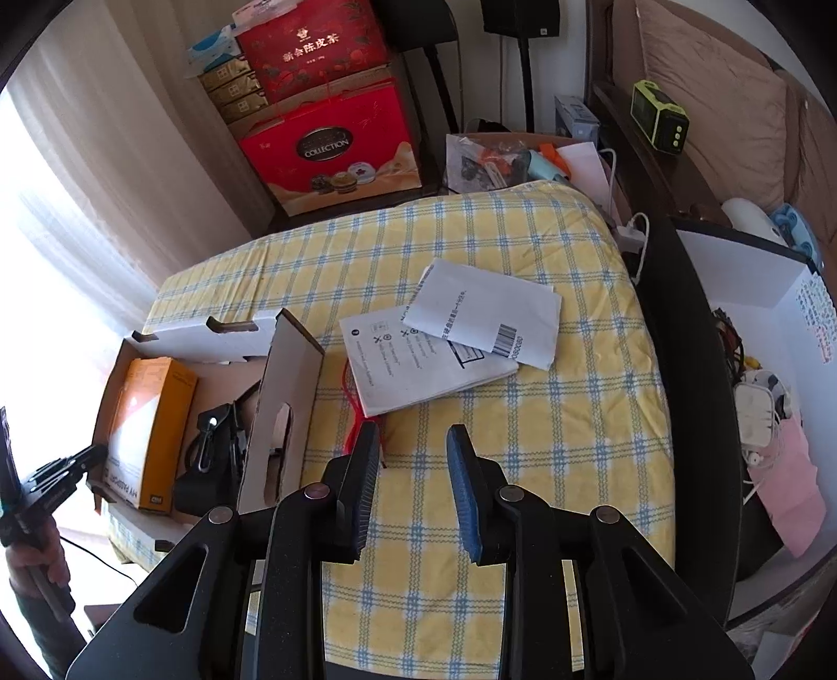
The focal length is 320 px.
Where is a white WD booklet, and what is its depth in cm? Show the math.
Position in the image: (501, 315)
Edges: (417, 288), (557, 331)
Size in pixels = √((557 − 417)² + (331 − 288)²) = 146 px
True size ≈ 10.7 cm
Distance from the camera = focal length × true size / size in pixels = 320 × 10.7 / 146 = 23.5 cm
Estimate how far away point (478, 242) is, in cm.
27.8
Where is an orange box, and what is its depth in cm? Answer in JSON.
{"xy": [158, 388], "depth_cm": 22.7}
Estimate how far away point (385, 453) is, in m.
0.206
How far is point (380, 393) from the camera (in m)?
0.194
